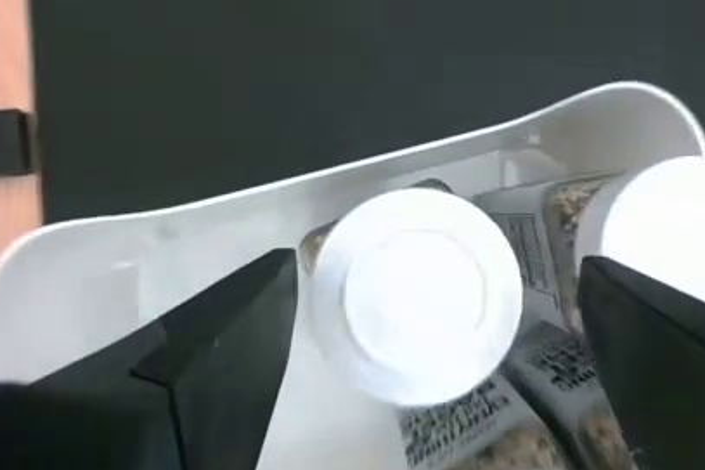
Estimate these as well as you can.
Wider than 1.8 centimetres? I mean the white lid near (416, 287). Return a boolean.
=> true
